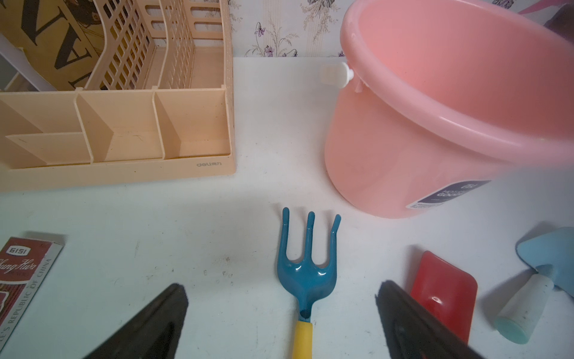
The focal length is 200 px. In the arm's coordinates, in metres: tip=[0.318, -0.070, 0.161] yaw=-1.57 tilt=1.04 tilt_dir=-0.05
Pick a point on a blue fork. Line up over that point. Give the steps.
Blue fork: at (308, 281)
Spot straight below the gripper: (272, 304)
Error right in the image: about 0.040 m
Error up in the image: about 0.021 m
Image right, in the arm's axes = (cos(yaw), sin(yaw)) = (cos(-1.57), sin(-1.57)) = (0.001, -1.000)
Image up, in the arm's axes = (-sin(yaw), cos(yaw)) = (1.000, 0.001)
Move = error right * image right + error up * image up = 0.040 * (0.001, -1.000) + 0.021 * (1.000, 0.001) = (0.021, -0.040) m
Target = tip + move = (0.318, -0.070) + (0.021, -0.040) = (0.339, -0.110) m
Length of the move = sqrt(0.021^2 + (-0.040)^2) = 0.045 m
Lined up before moving (within 0.02 m)? 0.045 >= 0.02, so no
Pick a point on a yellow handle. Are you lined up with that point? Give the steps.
Yellow handle: at (303, 328)
Spot straight below the gripper: (272, 304)
Error right in the image: about 0.032 m
Error up in the image: about -0.020 m
Image right, in the arm's axes = (cos(yaw), sin(yaw)) = (cos(-1.57), sin(-1.57)) = (0.001, -1.000)
Image up, in the arm's axes = (-sin(yaw), cos(yaw)) = (1.000, 0.001)
Move = error right * image right + error up * image up = 0.032 * (0.001, -1.000) + (-0.020) * (1.000, 0.001) = (-0.020, -0.032) m
Target = tip + move = (0.318, -0.070) + (-0.020, -0.032) = (0.298, -0.102) m
Length of the move = sqrt((-0.020)^2 + (-0.032)^2) = 0.038 m
Lined up (within 0.02 m)? 0.038 >= 0.02, so no
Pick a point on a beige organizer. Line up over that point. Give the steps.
Beige organizer: at (146, 125)
Spot straight below the gripper: (272, 304)
Error right in the image: about -0.178 m
Error up in the image: about 0.193 m
Image right, in the arm's axes = (cos(yaw), sin(yaw)) = (cos(-1.57), sin(-1.57)) = (0.001, -1.000)
Image up, in the arm's axes = (-sin(yaw), cos(yaw)) = (1.000, 0.001)
Move = error right * image right + error up * image up = -0.178 * (0.001, -1.000) + 0.193 * (1.000, 0.001) = (0.193, 0.178) m
Target = tip + move = (0.318, -0.070) + (0.193, 0.178) = (0.511, 0.108) m
Length of the move = sqrt(0.193^2 + 0.178^2) = 0.263 m
Lined up before moving (within 0.02 m)? 0.263 >= 0.02, so no
